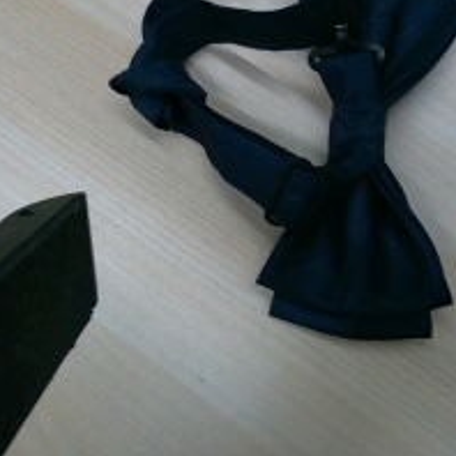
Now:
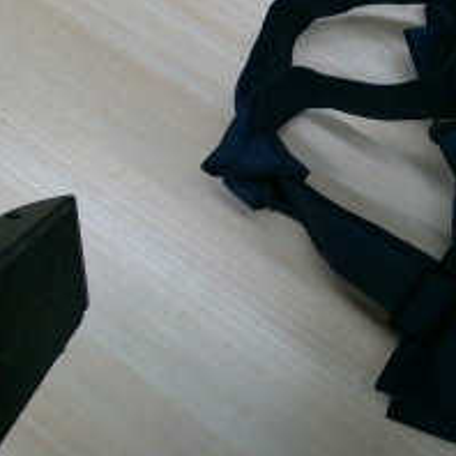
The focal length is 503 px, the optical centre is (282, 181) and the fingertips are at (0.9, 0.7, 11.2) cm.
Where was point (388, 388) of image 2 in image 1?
[268, 281]
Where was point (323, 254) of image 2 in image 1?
[214, 164]
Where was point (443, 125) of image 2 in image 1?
[320, 54]
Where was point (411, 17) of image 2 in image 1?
out of view
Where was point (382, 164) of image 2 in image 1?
[274, 95]
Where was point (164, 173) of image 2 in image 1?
[81, 100]
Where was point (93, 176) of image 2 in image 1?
[15, 101]
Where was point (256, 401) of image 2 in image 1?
[157, 306]
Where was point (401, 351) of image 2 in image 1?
[279, 246]
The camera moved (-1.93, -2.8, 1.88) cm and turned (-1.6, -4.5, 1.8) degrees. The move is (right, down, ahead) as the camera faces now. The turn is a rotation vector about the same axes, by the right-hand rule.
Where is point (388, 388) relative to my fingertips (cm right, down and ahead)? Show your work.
Match in image 1: (268, 281)
Lens distortion: small
Without the rotation = (268, 281) rotated by (1.6, 4.5, -1.8) degrees = (310, 266)
Parallax in y = 266 - 388 = -122 px
Pixels from centre = 266 - 181 = 85 px
Depth = (focal length · move down - pixels from centre · move ahead) / parallax = (503 · (-2.8) - 85 · 1.88) / (-122) = (-1408.4 - 159.8) / (-122) = -1568.2 / (-122) = 12.9 cm
Right of the camera = (x - centre x) · depth / focal length = (388 - 282) · 12.9 / 503 = 2.7 cm
Down from the camera = (y - centre y) · depth / focal length = (388 - 181) · 12.9 / 503 = 5.3 cm
Offset = (right, down, depth) - fingertips = (2.7, 5.3, 12.9) - (0.9, 0.7, 11.2) = (1.8, 4.6, 1.7) cm
Would the fingertips close on that exact spot? no
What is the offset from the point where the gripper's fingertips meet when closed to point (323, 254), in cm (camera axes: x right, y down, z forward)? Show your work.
Match in image 1: (214, 164)
Lens distortion: small
Without the rotation = (214, 164) rotated by (1.6, 4.5, -1.8) degrees = (253, 152)
Parallax in y = 152 - 254 = -102 px
Pixels from centre = 152 - 181 = -29 px
Depth = (focal length · move down - pixels from centre · move ahead) / parallax = (503 · (-2.8) - (-29) · 1.88) / (-102) = (-1408.4 - (-54.52)) / (-102) = -1353.88 / (-102) = 13.3 cm
Right of the camera = (x - centre x) · depth / focal length = (323 - 282) · 13.3 / 503 = 1.1 cm
Down from the camera = (y - centre y) · depth / focal length = (254 - 181) · 13.3 / 503 = 1.9 cm
Offset = (right, down, depth) - fingertips = (1.1, 1.9, 13.3) - (0.9, 0.7, 11.2) = (0.2, 1.2, 2.1) cm
Would the fingertips close on that exact spot? no
